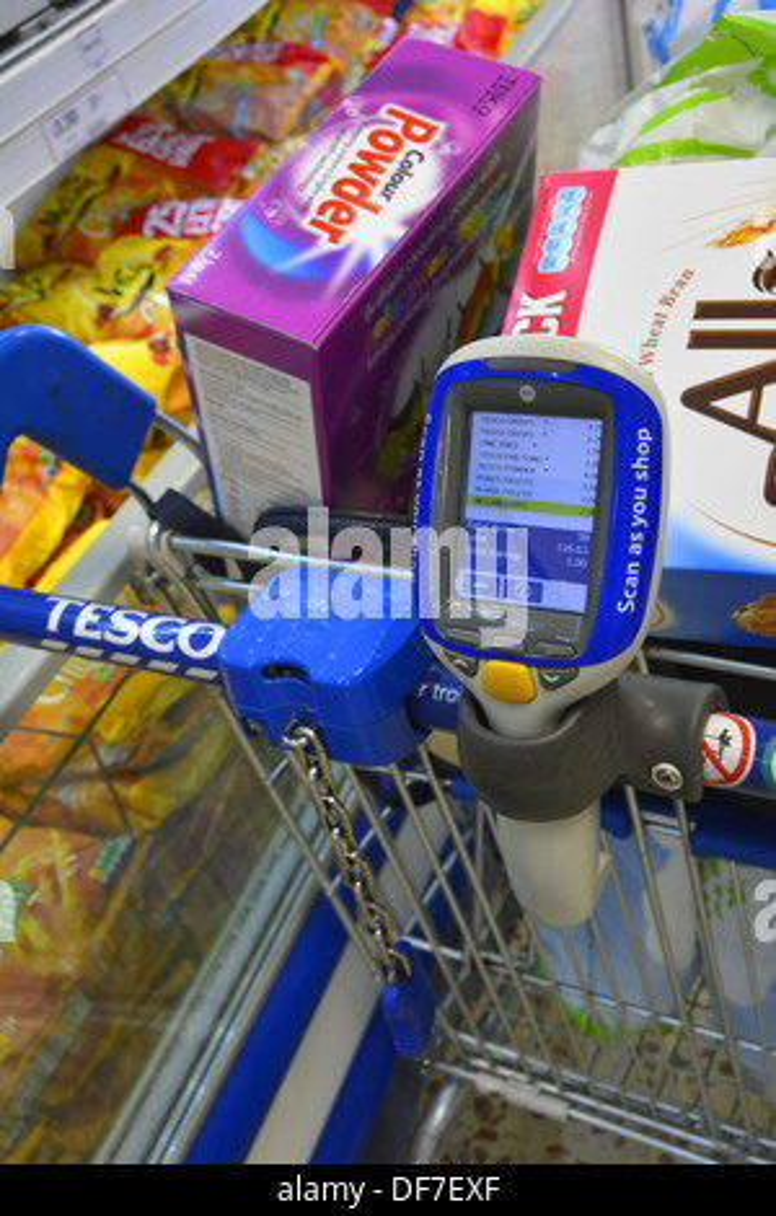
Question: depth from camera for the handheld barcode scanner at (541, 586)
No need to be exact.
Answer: 0.62 metres.

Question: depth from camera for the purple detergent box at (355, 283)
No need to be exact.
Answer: 0.75 metres.

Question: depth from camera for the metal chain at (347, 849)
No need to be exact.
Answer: 0.72 metres.

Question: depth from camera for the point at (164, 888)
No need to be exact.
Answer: 0.93 metres.

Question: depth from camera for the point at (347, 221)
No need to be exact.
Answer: 0.78 metres.

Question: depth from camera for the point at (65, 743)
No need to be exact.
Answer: 0.84 metres.

